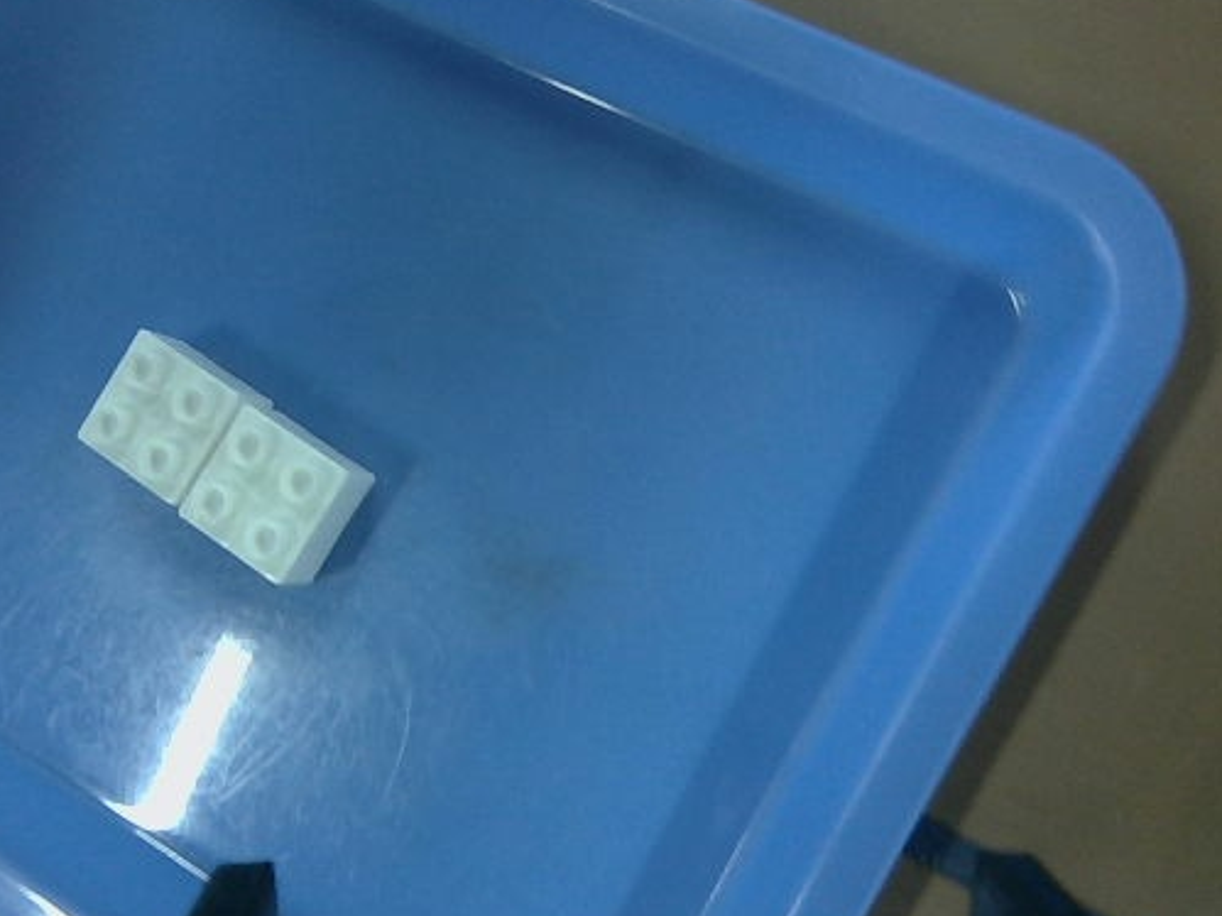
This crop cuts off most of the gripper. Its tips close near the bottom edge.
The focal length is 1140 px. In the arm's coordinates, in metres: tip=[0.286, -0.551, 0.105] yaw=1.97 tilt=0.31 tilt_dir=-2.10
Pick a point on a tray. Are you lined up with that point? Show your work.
Tray: pixel (738, 351)
Going straight down, the gripper lands at: (678, 781)
Offset right in the picture ~ 0.019 m
Offset up in the picture ~ 0.101 m
Picture right, in the arm's axes = (cos(yaw), sin(yaw)) = (cos(1.97), sin(1.97)) = (-0.389, 0.921)
Picture up, in the arm's axes = (-sin(yaw), cos(yaw)) = (-0.921, -0.389)
Move = offset right * picture right + offset up * picture up = 0.019 * (-0.389, 0.921) + 0.101 * (-0.921, -0.389) = (-0.100, -0.022) m
Target = tip + move = (0.286, -0.551) + (-0.100, -0.022) = (0.186, -0.573) m
Length of the move = sqrt((-0.100)**2 + (-0.022)**2) = 0.102 m
Lined up (within 0.02 m)? 0.102 >= 0.02, so no
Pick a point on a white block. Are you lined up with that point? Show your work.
White block: pixel (275, 495)
Going straight down, the gripper lands at: (678, 781)
Offset right in the picture ~ -0.091 m
Offset up in the picture ~ 0.069 m
Picture right, in the arm's axes = (cos(yaw), sin(yaw)) = (cos(1.97), sin(1.97)) = (-0.389, 0.921)
Picture up, in the arm's axes = (-sin(yaw), cos(yaw)) = (-0.921, -0.389)
Move = offset right * picture right + offset up * picture up = -0.091 * (-0.389, 0.921) + 0.069 * (-0.921, -0.389) = (-0.028, -0.111) m
Target = tip + move = (0.286, -0.551) + (-0.028, -0.111) = (0.258, -0.662) m
Length of the move = sqrt((-0.028)**2 + (-0.111)**2) = 0.114 m
Lined up (within 0.02 m)? 0.114 >= 0.02, so no
